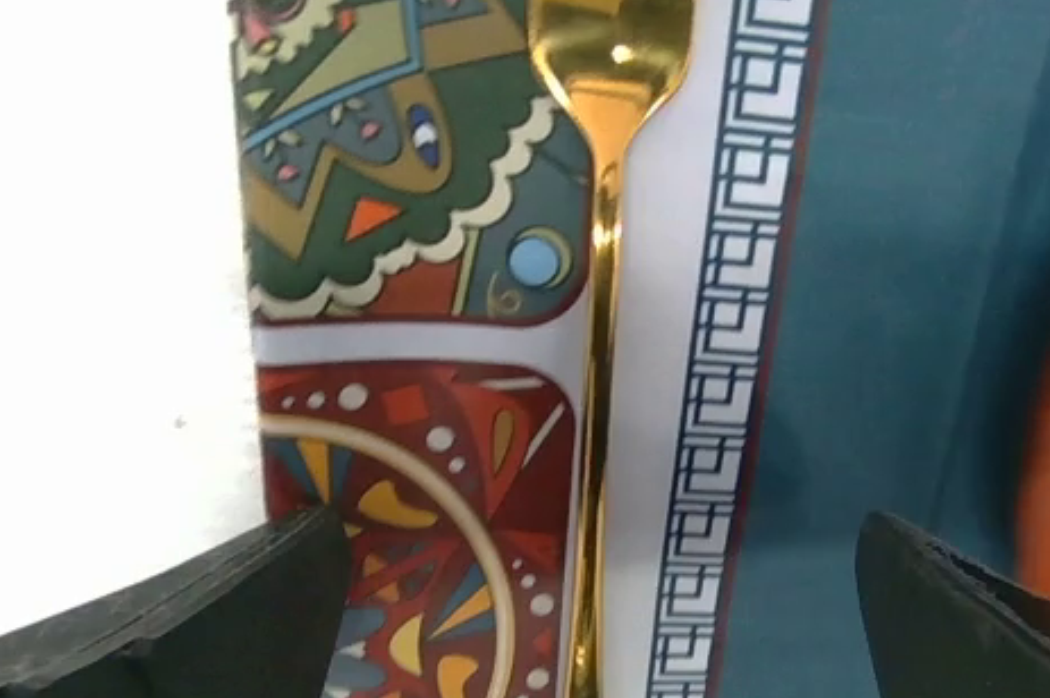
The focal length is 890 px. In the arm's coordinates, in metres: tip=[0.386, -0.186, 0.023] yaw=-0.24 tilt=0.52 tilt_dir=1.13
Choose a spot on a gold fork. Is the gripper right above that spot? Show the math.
Gold fork: at (597, 397)
Where the gripper would land: (593, 500)
Gap right in the picture ≈ 0.002 m
Gap up in the picture ≈ 0.019 m
Picture right, in the arm's axes = (cos(yaw), sin(yaw)) = (cos(-0.24), sin(-0.24)) = (0.971, -0.238)
Picture up, in the arm's axes = (-sin(yaw), cos(yaw)) = (0.238, 0.971)
Move = gap right · picture right + gap up · picture up = 0.002 · (0.971, -0.238) + 0.019 · (0.238, 0.971) = (0.006, 0.018) m
New position = tip + move = (0.386, -0.186) + (0.006, 0.018) = (0.392, -0.168) m
Length of the move = √(0.006² + 0.018²) = 0.019 m
Lined up (within 0.02 m)? 0.019 < 0.02, so yes
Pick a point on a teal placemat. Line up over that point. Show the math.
Teal placemat: at (910, 329)
Where the gripper would land: (593, 500)
Gap right in the picture ≈ 0.054 m
Gap up in the picture ≈ 0.030 m
Picture right, in the arm's axes = (cos(yaw), sin(yaw)) = (cos(-0.24), sin(-0.24)) = (0.971, -0.238)
Picture up, in the arm's axes = (-sin(yaw), cos(yaw)) = (0.238, 0.971)
Move = gap right · picture right + gap up · picture up = 0.054 · (0.971, -0.238) + 0.030 · (0.238, 0.971) = (0.060, 0.016) m
New position = tip + move = (0.386, -0.186) + (0.060, 0.016) = (0.446, -0.170) m
Length of the move = √(0.060² + 0.016²) = 0.062 m
Lined up to begin with (within 0.02 m)? 0.062 ≥ 0.02, so no
